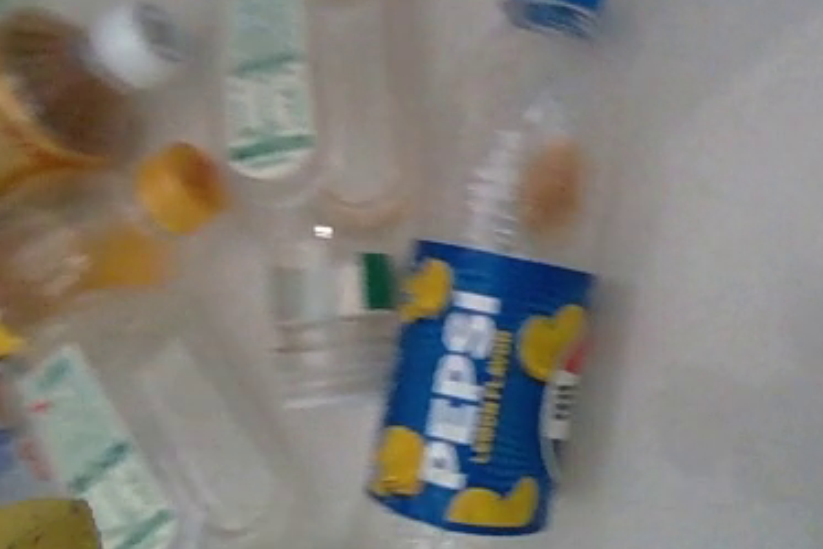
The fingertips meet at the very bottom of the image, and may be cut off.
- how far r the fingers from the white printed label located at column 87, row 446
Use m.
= 0.234
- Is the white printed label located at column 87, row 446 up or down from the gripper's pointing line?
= down
